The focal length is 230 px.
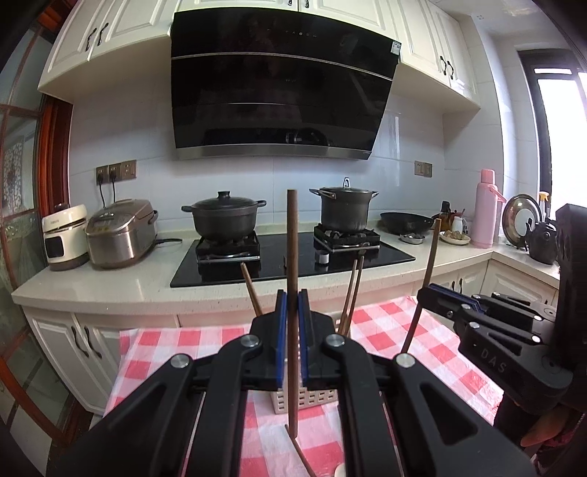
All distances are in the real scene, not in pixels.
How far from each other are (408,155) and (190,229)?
1.306 meters

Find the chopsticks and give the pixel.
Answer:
(292,257)

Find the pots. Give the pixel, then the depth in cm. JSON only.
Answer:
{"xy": [224, 220], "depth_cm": 68.0}

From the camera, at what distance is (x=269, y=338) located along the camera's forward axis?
0.264ft

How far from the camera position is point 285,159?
1.037m

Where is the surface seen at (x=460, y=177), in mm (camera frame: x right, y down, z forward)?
(1128, -432, 1165)

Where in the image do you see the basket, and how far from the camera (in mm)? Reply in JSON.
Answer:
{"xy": [312, 402], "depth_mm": 307}

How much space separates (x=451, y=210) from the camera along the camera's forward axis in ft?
4.252

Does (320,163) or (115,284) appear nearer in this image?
(115,284)

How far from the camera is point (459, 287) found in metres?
0.797

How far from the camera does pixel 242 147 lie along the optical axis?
0.875 metres

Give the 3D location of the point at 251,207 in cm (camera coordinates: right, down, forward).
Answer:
(-13.5, -11.2, 72.5)

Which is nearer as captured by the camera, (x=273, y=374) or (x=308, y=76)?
(x=273, y=374)

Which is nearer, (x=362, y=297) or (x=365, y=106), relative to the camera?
(x=362, y=297)

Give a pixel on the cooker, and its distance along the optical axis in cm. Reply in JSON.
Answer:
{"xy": [121, 231], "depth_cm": 59.6}

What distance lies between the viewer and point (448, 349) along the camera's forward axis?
400 mm

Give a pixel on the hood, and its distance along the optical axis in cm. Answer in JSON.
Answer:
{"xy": [283, 84], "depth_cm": 71.0}

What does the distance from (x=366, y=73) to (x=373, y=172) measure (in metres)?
0.574

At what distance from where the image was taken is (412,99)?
1104mm

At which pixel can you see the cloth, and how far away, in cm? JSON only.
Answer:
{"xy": [437, 330], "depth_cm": 47.6}

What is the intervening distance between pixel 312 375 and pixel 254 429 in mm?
333

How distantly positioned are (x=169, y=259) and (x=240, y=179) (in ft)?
1.609

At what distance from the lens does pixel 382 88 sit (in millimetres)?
768
